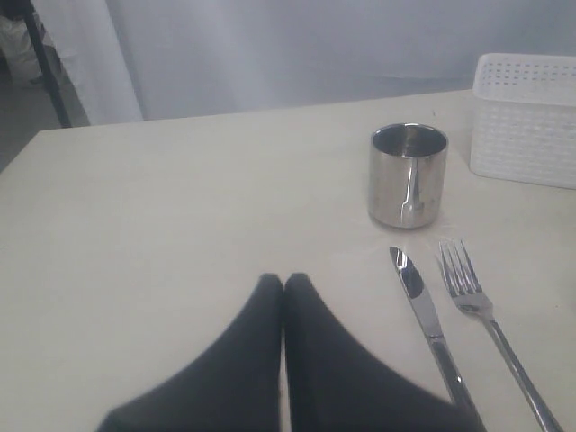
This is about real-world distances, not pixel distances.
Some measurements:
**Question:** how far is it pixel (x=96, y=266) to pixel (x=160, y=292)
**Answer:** 8.1 centimeters

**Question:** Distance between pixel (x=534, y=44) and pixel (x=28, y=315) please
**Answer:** 85.5 centimeters

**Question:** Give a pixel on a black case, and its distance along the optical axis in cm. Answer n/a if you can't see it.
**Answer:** n/a

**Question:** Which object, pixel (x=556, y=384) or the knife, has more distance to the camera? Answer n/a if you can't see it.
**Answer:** the knife

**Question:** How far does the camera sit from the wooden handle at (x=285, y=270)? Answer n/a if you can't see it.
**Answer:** n/a

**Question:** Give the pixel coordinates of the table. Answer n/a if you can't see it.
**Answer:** (x=161, y=207)

